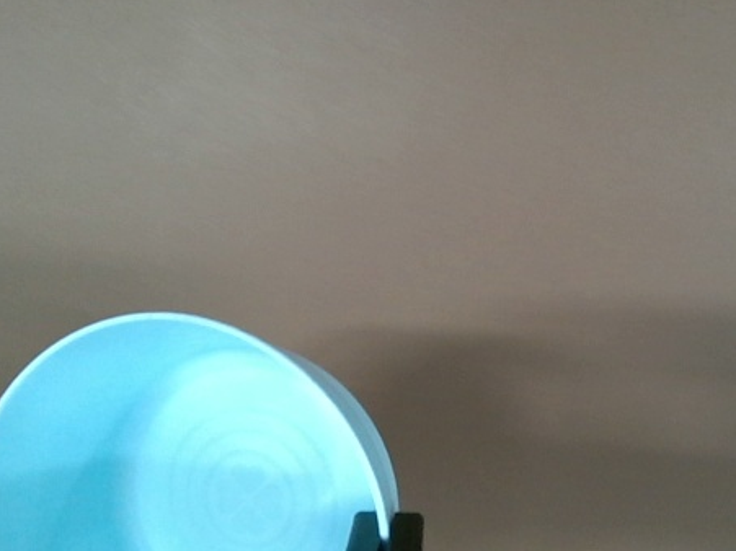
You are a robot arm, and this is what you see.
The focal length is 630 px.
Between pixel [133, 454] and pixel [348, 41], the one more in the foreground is pixel [133, 454].
